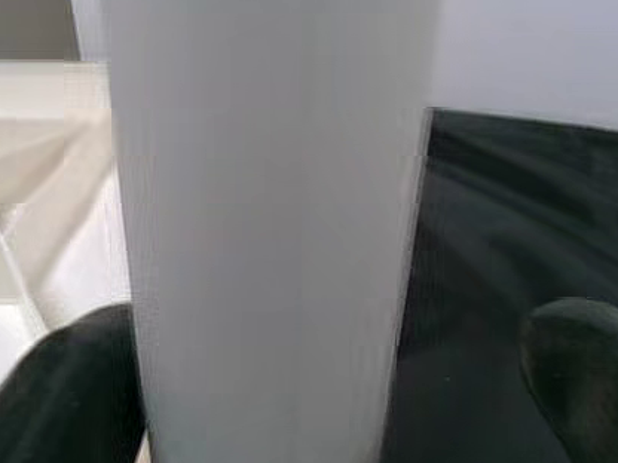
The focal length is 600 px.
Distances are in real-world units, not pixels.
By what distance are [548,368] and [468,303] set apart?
0.677 feet

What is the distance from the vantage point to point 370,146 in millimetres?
58

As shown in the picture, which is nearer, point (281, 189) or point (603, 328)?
point (281, 189)

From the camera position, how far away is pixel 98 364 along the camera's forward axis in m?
0.07

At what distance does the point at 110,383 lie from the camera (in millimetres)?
74

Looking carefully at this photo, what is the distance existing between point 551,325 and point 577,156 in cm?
41.5

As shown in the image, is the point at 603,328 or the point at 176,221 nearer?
the point at 176,221

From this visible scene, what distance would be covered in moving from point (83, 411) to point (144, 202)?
0.090 ft

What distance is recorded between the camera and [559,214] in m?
0.38

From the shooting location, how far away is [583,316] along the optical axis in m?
0.09

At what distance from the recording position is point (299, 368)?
0.06 metres

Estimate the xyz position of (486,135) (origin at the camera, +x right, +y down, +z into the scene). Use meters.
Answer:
(0.142, -0.076, 0.488)

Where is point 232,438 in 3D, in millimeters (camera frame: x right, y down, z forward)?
(-8, 23, 65)

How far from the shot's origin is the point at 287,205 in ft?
0.18

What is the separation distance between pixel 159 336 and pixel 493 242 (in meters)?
0.31

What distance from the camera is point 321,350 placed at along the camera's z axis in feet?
0.21

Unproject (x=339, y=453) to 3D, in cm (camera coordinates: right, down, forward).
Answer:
(0.4, 2.6, 7.0)

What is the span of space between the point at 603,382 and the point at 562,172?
39.3 cm

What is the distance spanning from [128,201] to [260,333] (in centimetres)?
1.9

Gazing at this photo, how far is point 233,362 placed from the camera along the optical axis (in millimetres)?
62
